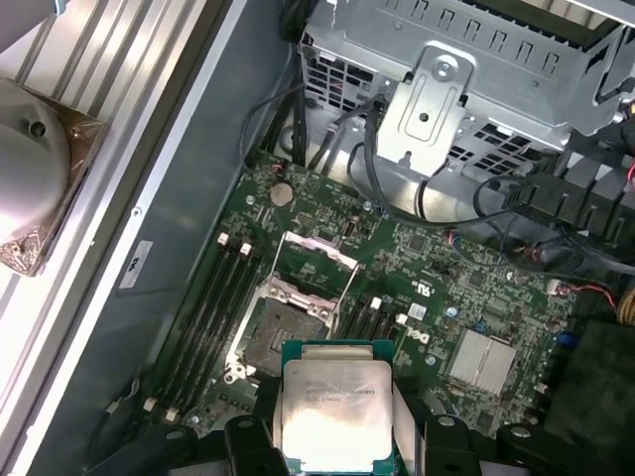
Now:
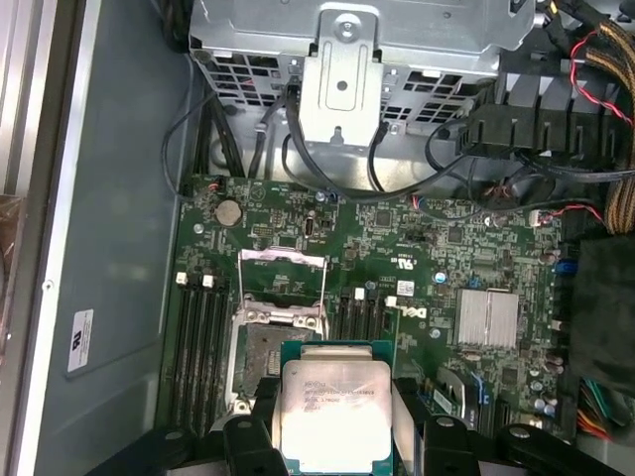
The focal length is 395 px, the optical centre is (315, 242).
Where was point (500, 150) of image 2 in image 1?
[543, 216]
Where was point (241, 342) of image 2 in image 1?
[256, 312]
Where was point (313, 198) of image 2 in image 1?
[360, 206]
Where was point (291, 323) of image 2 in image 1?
[305, 310]
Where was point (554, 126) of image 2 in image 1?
[599, 211]
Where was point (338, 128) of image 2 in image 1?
[409, 153]
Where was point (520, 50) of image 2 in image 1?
[592, 137]
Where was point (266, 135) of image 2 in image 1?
[335, 135]
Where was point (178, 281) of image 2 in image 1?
[219, 240]
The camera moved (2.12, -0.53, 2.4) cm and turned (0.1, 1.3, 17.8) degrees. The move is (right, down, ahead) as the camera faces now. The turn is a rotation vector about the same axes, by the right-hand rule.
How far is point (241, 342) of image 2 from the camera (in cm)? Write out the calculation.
Same point in image 1: (256, 312)
Lens distortion: small
Corrected for the turn = (256, 312) rotated by (-0.1, -1.3, -17.8) degrees = (271, 329)
Disparity in x = 271 - 241 = 30 px
Pixels from centre = 271 - 315 = -44 px
Depth = (focal length · move right - pixels from centre · move ahead) / disparity = (395 · 2.12 - (-44) · 2.4) / 30 = (837.4 - (-105.6)) / 30 = 943 / 30 = 31.4 cm
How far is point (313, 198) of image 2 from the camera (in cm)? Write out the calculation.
Same point in image 1: (360, 206)
Lens distortion: small
Corrected for the turn = (360, 206) rotated by (-0.1, -1.3, -17.8) degrees = (338, 196)
Disparity in x = 338 - 313 = 25 px
Pixels from centre = 338 - 315 = 23 px
Depth = (focal length · move right - pixels from centre · move ahead) / disparity = (395 · 2.12 - 23 · 2.4) / 25 = (837.4 - 55.2) / 25 = 782.2 / 25 = 31.3 cm
